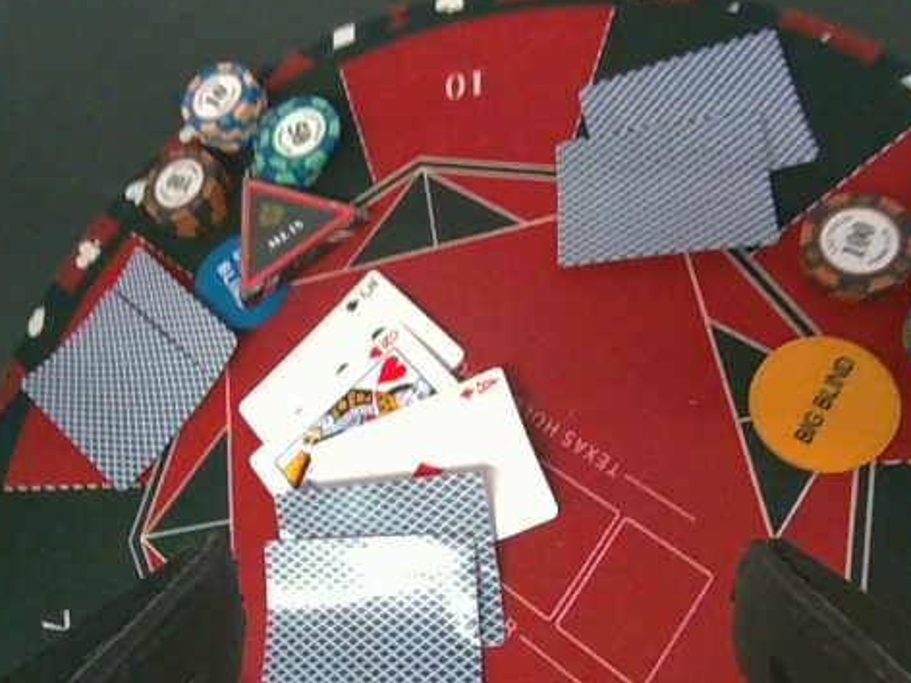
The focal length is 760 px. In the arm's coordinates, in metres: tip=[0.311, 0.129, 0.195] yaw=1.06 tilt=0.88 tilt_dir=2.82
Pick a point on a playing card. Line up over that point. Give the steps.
Playing card: pixel (466, 427)
Going straight down, the gripper lands at: (604, 621)
Gap right in the picture ≈ -0.048 m
Gap up in the picture ≈ 0.071 m
Picture right, in the arm's axes = (cos(yaw), sin(yaw)) = (cos(1.06), sin(1.06)) = (0.489, 0.872)
Picture up, in the arm's axes = (-sin(yaw), cos(yaw)) = (-0.872, 0.489)
Move = gap right × picture right + gap up × picture up = -0.048 × (0.489, 0.872) + 0.071 × (-0.872, 0.489) = (-0.085, -0.007) m
New position = tip + move = (0.311, 0.129) + (-0.085, -0.007) = (0.226, 0.122) m
Length of the move = √((-0.085)² + (-0.007)²) = 0.085 m
Lined up before the move (within 0.02 m)? 0.085 ≥ 0.02, so no
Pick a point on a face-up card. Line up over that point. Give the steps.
Face-up card: pixel (392, 373)
Going straight down, the gripper lands at: (604, 621)
Gap right in the picture ≈ -0.079 m
Gap up in the picture ≈ 0.096 m
Picture right, in the arm's axes = (cos(yaw), sin(yaw)) = (cos(1.06), sin(1.06)) = (0.489, 0.872)
Picture up, in the arm's axes = (-sin(yaw), cos(yaw)) = (-0.872, 0.489)
Move = gap right × picture right + gap up × picture up = -0.079 × (0.489, 0.872) + 0.096 × (-0.872, 0.489) = (-0.122, -0.022) m
New position = tip + move = (0.311, 0.129) + (-0.122, -0.022) = (0.189, 0.107) m
Length of the move = √((-0.122)² + (-0.022)²) = 0.124 m
Lined up before the move (within 0.02 m)? 0.124 ≥ 0.02, so no
